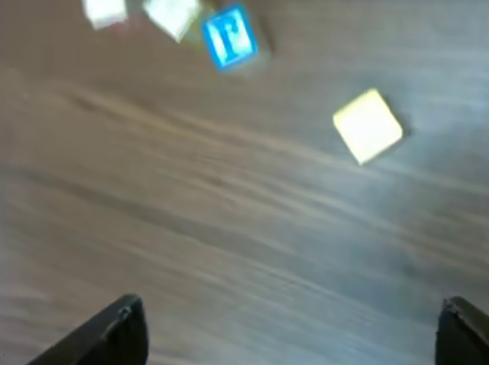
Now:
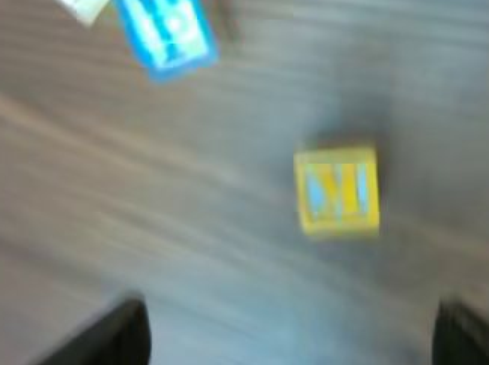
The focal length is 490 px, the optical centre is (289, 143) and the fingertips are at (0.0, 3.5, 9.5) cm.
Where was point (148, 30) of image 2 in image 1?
[215, 40]
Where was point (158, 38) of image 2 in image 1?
[222, 45]
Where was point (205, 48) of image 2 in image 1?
[252, 49]
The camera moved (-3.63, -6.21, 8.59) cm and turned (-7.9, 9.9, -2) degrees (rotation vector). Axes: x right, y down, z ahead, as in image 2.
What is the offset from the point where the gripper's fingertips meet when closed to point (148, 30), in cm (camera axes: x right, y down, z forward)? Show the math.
Match in image 1: (215, 40)
Lens distortion: small
Without the rotation = (215, 40) rotated by (7.9, -9.9, 2) degrees = (125, -44)
Disparity in y = -44 - 30 = -74 px
Pixels from centre = -44 - 143 = -187 px
Depth = (focal length * move down - pixels from centre * move ahead) / disparity = (490 * (-6.21) - (-187) * 8.59) / (-74) = (-3042.9 - (-1606.33)) / (-74) = -1436.57 / (-74) = 19.4 cm
Right of the camera = (x - centre x) * depth / focal length = (148 - 289) * 19.4 / 490 = -5.6 cm
Down from the camera = (y - centre y) * depth / focal length = (30 - 143) * 19.4 / 490 = -4.5 cm
Offset = (right, down, depth) - fingertips = (-5.6, -4.5, 19.4) - (0.0, 3.5, 9.5) = (-5.6, -8.0, 9.9) cm
Would closing now pinch that exact spot? no
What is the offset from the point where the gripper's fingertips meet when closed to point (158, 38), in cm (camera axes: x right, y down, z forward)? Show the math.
Match in image 1: (222, 45)
Lens distortion: small
Without the rotation = (222, 45) rotated by (7.9, -9.9, 2) degrees = (133, -38)
Disparity in y = -38 - 38 = -76 px
Pixels from centre = -38 - 143 = -181 px
Depth = (focal length * move down - pixels from centre * move ahead) / disparity = (490 * (-6.21) - (-181) * 8.59) / (-76) = (-3042.9 - (-1554.79)) / (-76) = -1488.11 / (-76) = 19.6 cm
Right of the camera = (x - centre x) * depth / focal length = (158 - 289) * 19.6 / 490 = -5.2 cm
Down from the camera = (y - centre y) * depth / focal length = (38 - 143) * 19.6 / 490 = -4.2 cm
Offset = (right, down, depth) - fingertips = (-5.2, -4.2, 19.6) - (0.0, 3.5, 9.5) = (-5.2, -7.7, 10.1) cm
Would closing now pinch that exact spot? no
